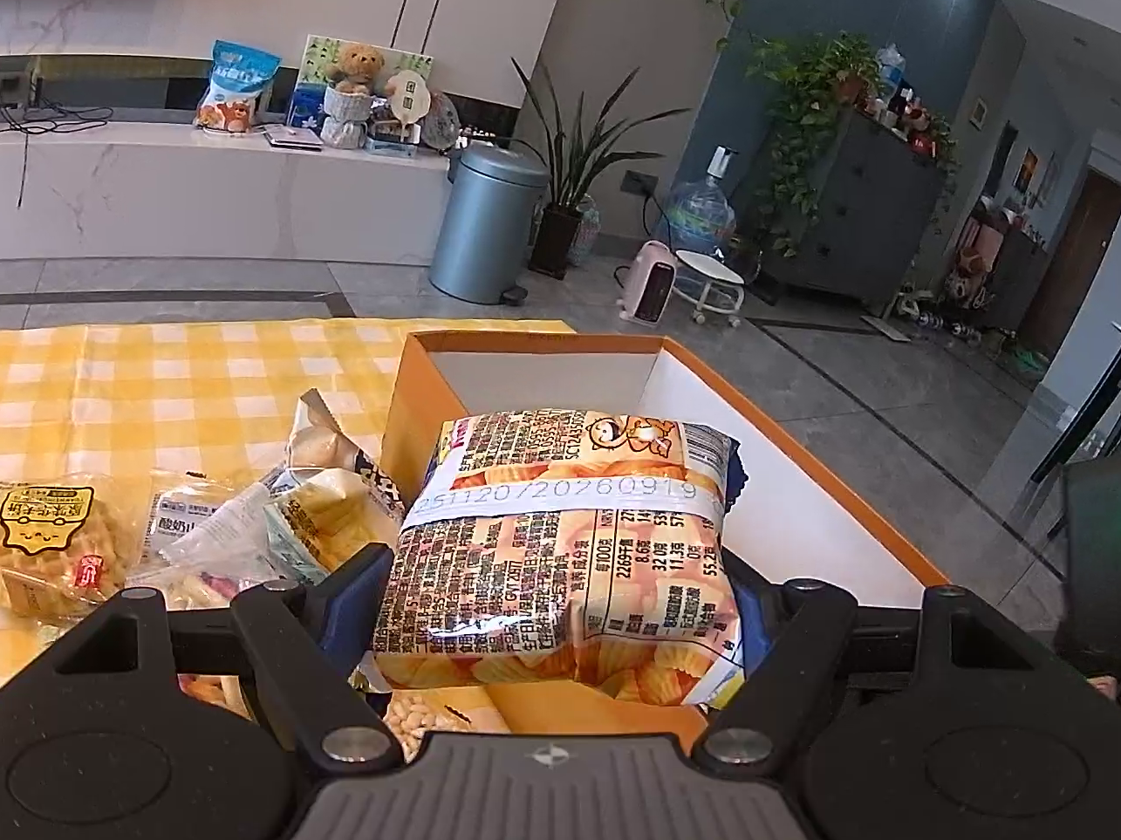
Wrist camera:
Looking at the image, the grey bin located at <485, 228> is positioned relative to the biscuit bag located at <49, 548> in this vertical direction: up.
If the biscuit bag located at <49, 548> were picked up and set down at the grey bin located at <485, 228>, it would have traveled across the image to the right.
the biscuit bag located at <49, 548> is the destination; in depth from the camera, the grey bin located at <485, 228> goes closer
